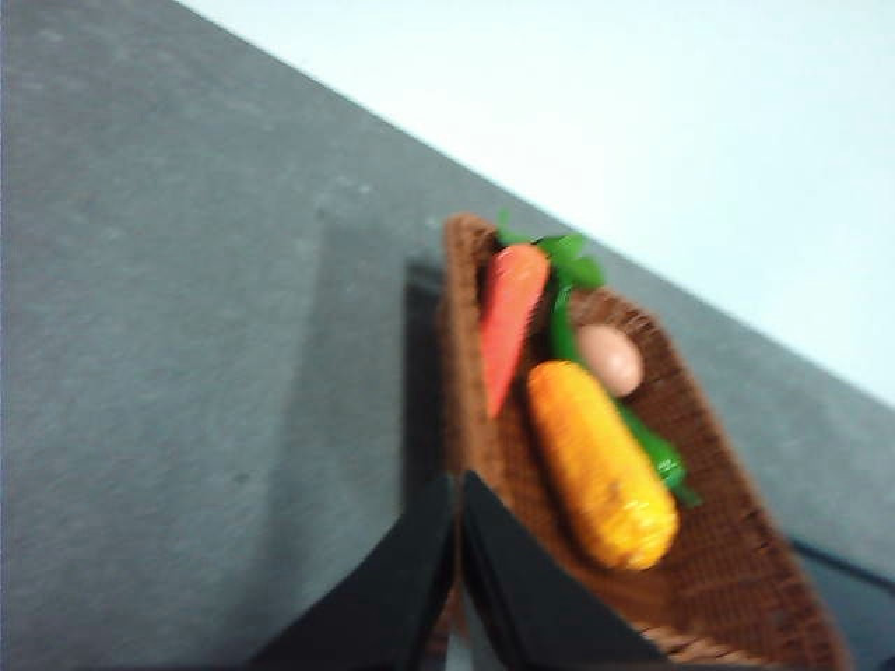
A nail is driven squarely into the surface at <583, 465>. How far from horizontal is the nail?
16 degrees
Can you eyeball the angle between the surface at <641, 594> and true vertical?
89 degrees
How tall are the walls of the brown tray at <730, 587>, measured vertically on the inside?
5.3 cm
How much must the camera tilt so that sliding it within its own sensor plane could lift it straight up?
29 degrees
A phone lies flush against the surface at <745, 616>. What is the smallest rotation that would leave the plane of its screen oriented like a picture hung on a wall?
29 degrees
